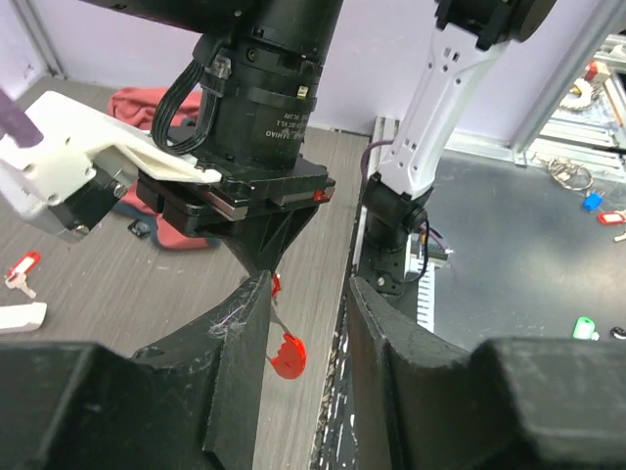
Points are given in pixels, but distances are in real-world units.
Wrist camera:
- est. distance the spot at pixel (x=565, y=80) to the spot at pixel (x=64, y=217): 78.1 centimeters
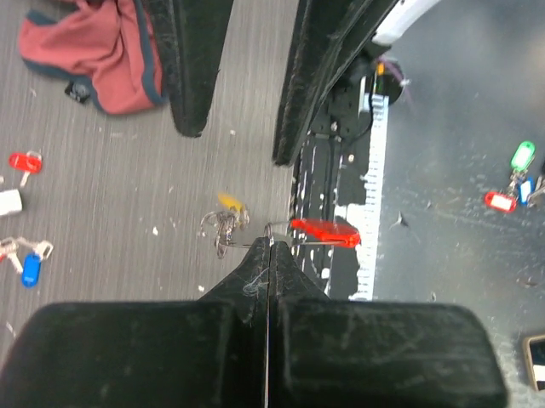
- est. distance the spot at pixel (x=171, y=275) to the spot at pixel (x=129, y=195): 13.1 centimeters
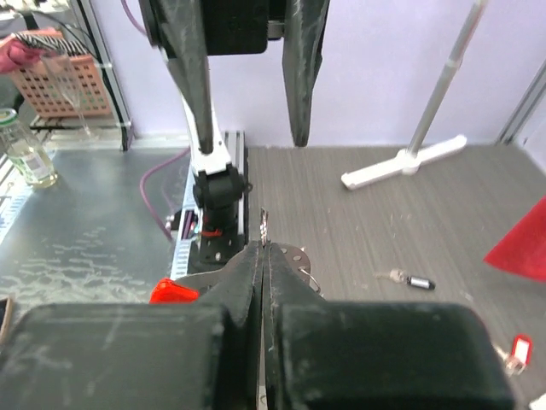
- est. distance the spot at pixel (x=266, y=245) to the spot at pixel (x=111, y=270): 54.5 centimeters
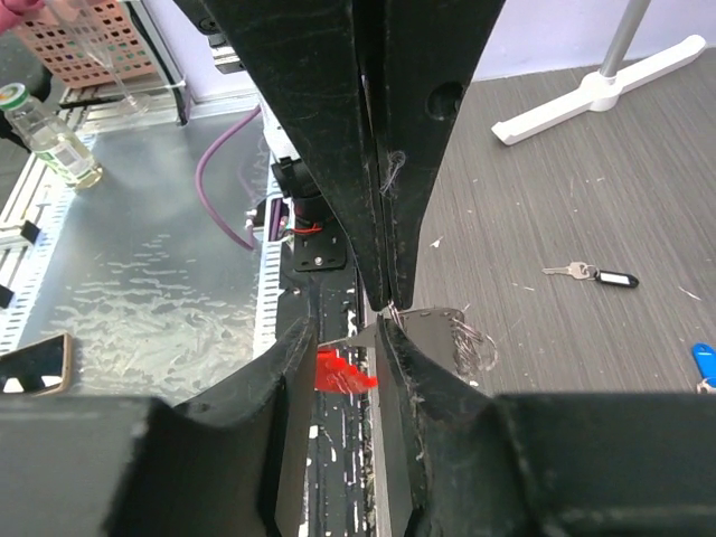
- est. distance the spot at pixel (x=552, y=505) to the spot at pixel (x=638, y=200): 65.8 centimeters
